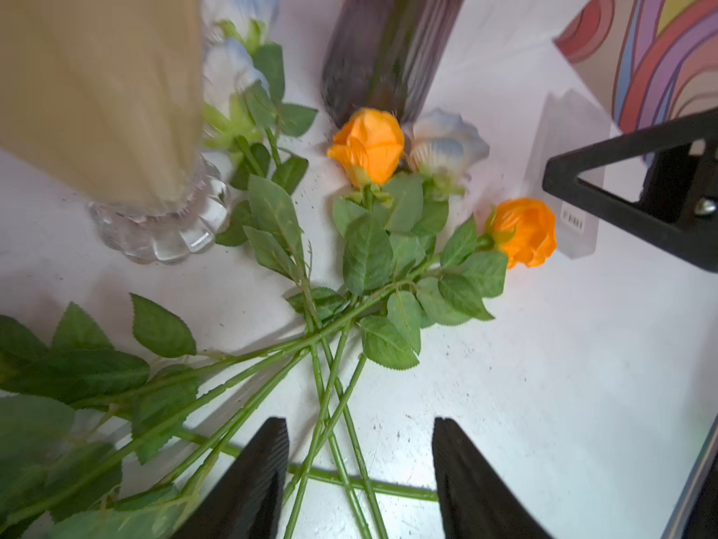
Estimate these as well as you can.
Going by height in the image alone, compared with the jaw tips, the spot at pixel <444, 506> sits lower.
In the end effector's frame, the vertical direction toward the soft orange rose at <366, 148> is up.
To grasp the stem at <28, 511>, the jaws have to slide left.
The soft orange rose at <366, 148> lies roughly 0.208 metres from the fingertips.
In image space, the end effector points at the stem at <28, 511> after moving down.
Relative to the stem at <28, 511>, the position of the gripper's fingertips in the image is higher.
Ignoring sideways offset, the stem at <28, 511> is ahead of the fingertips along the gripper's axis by 0.023 metres.
